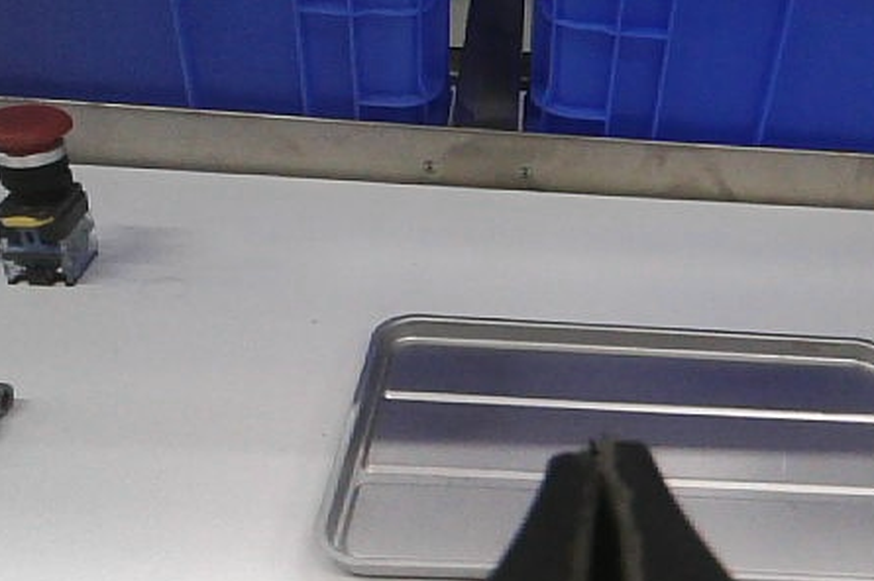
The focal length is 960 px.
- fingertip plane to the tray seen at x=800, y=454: 0.24 meters
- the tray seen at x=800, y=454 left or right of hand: right
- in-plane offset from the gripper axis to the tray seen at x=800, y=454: 0.08 meters right, 0.14 meters down
